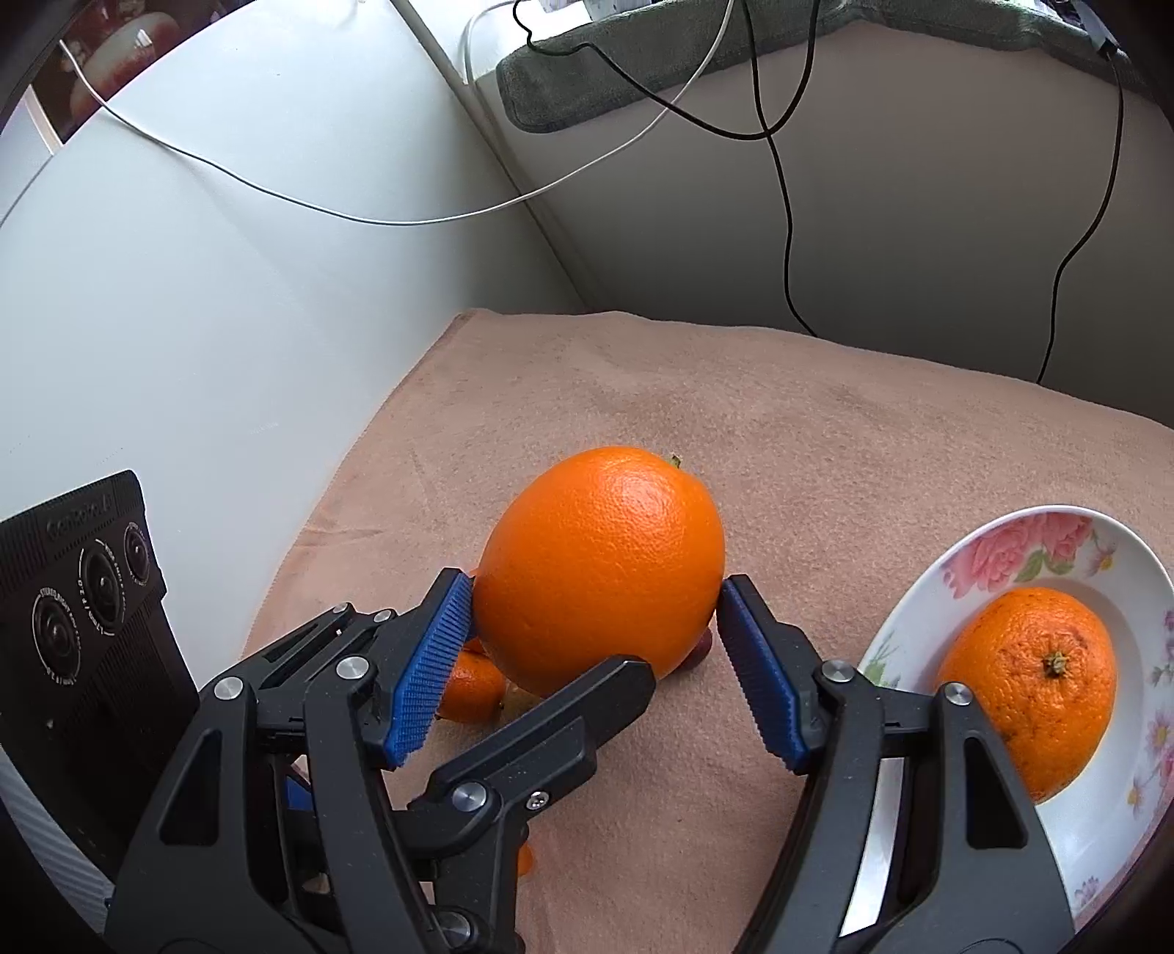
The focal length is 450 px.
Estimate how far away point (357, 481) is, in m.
0.322
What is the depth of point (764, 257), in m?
0.328
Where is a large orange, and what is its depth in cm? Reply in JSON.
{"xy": [605, 558], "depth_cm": 9.6}
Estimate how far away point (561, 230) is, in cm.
43.2
